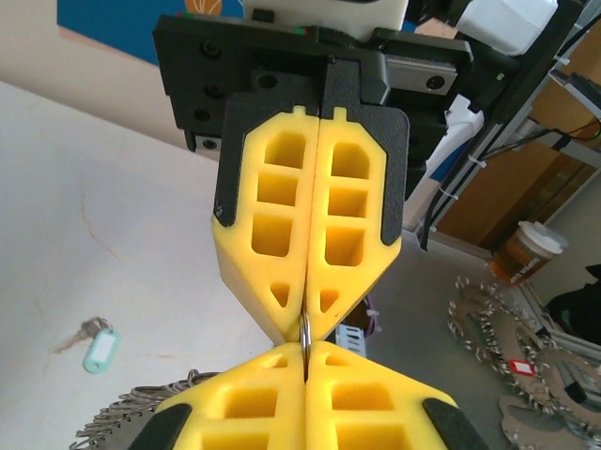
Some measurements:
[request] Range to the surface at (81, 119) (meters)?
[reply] 0.665 m.
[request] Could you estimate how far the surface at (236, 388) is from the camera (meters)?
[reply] 0.071 m.
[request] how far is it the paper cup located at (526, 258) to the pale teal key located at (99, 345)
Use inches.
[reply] 30.8 in.
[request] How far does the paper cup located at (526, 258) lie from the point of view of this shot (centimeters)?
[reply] 76.3 cm.
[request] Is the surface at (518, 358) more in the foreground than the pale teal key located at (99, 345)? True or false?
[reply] False.
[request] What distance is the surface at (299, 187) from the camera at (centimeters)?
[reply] 9.7 cm.
